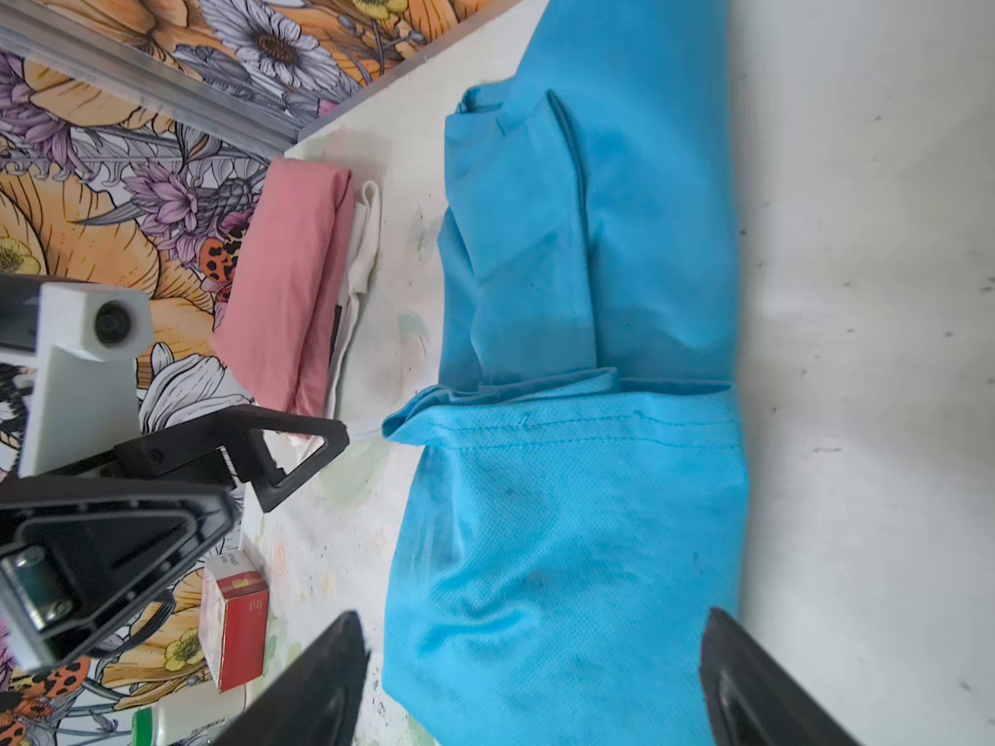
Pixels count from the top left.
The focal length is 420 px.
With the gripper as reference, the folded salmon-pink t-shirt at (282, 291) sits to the left.
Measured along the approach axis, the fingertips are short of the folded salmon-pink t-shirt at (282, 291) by 31.9 cm.
